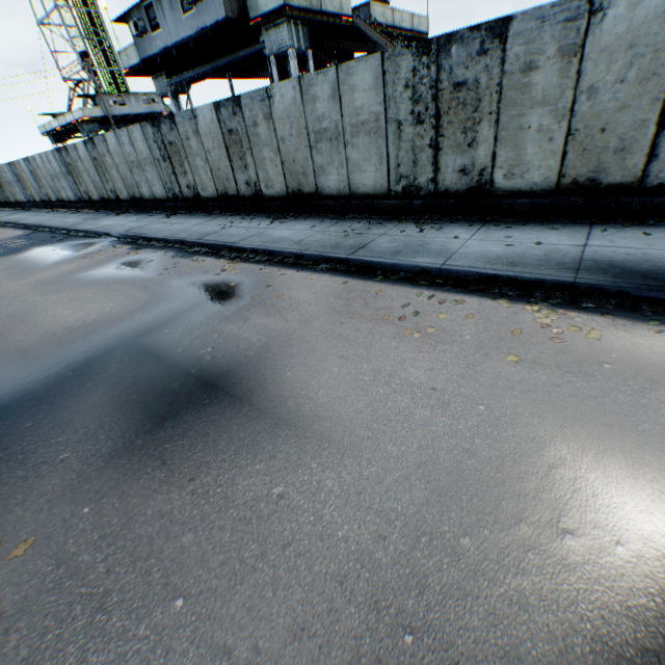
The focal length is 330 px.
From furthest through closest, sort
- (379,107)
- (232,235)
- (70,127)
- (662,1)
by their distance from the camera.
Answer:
(70,127) → (232,235) → (379,107) → (662,1)

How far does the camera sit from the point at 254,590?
2.15 metres

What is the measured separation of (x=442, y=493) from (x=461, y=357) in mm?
1732

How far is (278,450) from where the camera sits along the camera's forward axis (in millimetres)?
3074

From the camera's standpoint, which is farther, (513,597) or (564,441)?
(564,441)

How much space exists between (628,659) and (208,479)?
113 inches

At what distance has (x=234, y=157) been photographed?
11234mm

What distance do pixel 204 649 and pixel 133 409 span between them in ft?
8.77

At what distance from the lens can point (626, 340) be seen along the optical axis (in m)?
3.68

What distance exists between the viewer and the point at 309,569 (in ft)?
7.23

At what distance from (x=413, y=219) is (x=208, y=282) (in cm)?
513

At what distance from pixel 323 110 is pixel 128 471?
9.05 m

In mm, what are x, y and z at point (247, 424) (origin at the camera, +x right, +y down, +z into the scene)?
(-869, 944, 3412)

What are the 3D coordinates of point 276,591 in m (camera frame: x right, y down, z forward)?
(-0.35, 1.66, 2.12)

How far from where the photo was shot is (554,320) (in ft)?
13.7

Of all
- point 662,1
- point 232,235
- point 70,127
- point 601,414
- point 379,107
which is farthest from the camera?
point 70,127

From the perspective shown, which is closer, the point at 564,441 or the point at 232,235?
the point at 564,441

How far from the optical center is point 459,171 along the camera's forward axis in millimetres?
7418

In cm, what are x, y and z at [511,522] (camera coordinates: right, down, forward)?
(123, 130, 227)

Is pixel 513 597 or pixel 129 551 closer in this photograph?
pixel 513 597

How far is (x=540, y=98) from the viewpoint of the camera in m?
6.04

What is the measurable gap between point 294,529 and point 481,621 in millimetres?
1267

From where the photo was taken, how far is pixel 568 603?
6.15ft
